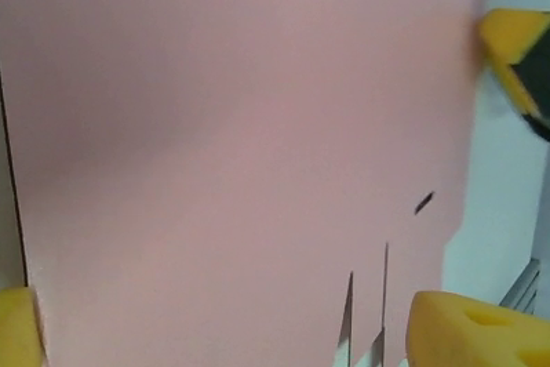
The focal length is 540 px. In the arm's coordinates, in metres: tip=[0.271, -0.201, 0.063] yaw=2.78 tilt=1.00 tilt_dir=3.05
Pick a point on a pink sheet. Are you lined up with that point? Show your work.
Pink sheet: at (240, 61)
Spot straight below the gripper: (85, 255)
Error right in the image ≈ 0.054 m
Error up in the image ≈ 0.035 m
Image right, in the arm's axes = (cos(yaw), sin(yaw)) = (cos(2.78), sin(2.78)) = (-0.935, 0.354)
Image up, in the arm's axes = (-sin(yaw), cos(yaw)) = (-0.354, -0.935)
Move = error right × image right + error up × image up = 0.054 × (-0.935, 0.354) + 0.035 × (-0.354, -0.935) = (-0.063, -0.014) m
Target = tip + move = (0.271, -0.201) + (-0.063, -0.014) = (0.208, -0.215) m
Distance to move = √((-0.063)² + (-0.014)²) = 0.065 m
Lined up (within 0.02 m)? 0.065 ≥ 0.02, so no
